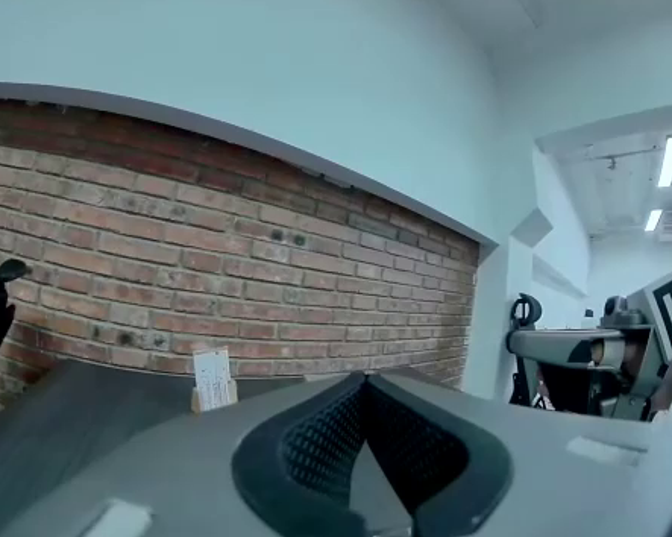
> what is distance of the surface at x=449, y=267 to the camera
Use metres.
1.057 metres.
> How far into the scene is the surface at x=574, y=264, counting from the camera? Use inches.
Depth: 85.9 inches.
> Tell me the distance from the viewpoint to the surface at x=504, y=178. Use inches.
The surface at x=504, y=178 sits about 42.9 inches away.
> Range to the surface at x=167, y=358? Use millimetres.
About 546 millimetres from the camera.
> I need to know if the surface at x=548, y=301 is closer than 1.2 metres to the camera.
No.
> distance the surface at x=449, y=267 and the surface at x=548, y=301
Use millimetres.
Around 1910 millimetres, point to point.
